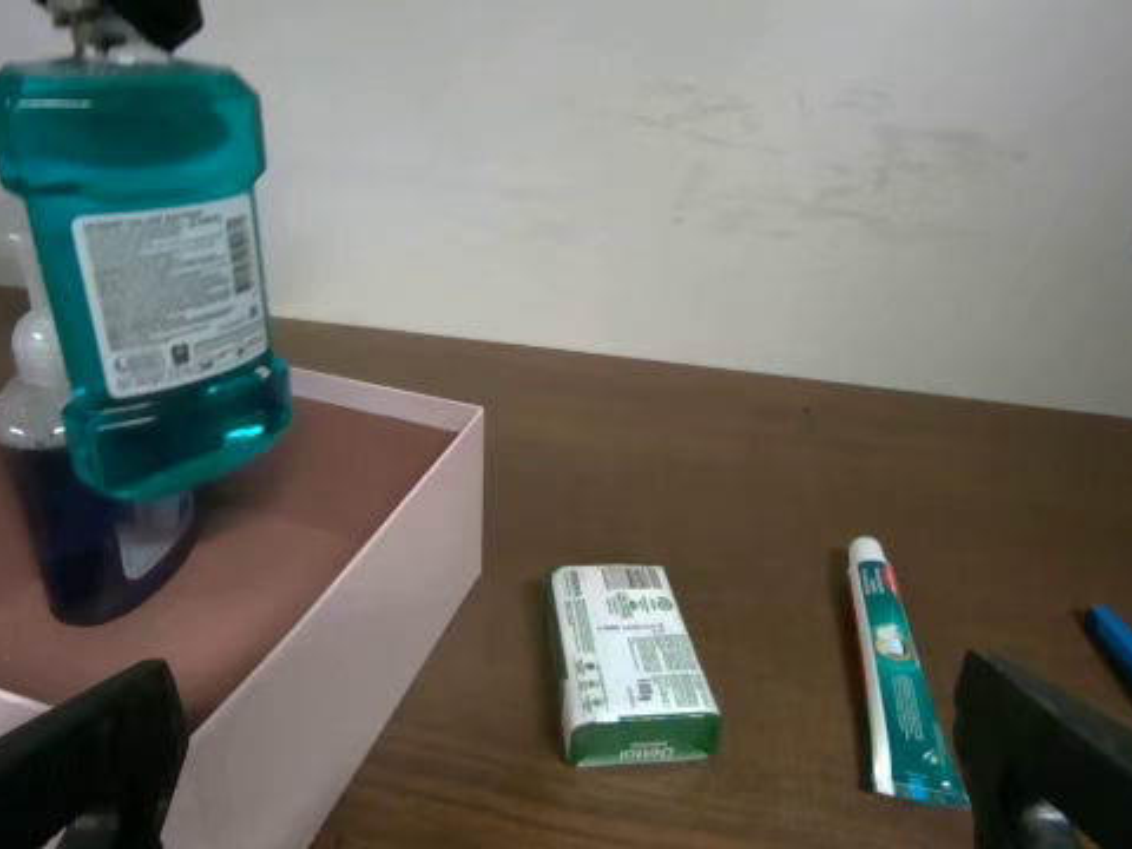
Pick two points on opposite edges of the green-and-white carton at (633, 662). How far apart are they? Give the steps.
Real span ≈ 5.3 cm
Edge pixels: (560, 672), (694, 655)
Span in the image = √((694 - 560)² + (672 - 655)²) = 135 px
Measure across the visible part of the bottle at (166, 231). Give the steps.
Real span ≈ 6.2 cm
Edge pixels: (40, 265), (253, 209)
Span in the image = √((253 - 40)² + (265 - 209)²) = 220 px
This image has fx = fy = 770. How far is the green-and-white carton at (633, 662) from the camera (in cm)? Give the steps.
Depth = focal length × real span / span in the image = 770 × 5.3 / 135 = 30.2 cm
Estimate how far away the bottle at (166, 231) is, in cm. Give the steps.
Depth = focal length × real span / span in the image = 770 × 6.2 / 220 = 21.7 cm
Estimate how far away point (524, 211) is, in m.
0.59
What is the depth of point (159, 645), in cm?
32.5
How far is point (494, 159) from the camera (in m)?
0.58
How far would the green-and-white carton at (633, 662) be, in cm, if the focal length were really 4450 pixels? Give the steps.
Depth = focal length × real span / span in the image = 4450 × 5.3 / 135 = 174.7 cm
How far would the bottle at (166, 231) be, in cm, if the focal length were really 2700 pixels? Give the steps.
Depth = focal length × real span / span in the image = 2700 × 6.2 / 220 = 76.1 cm
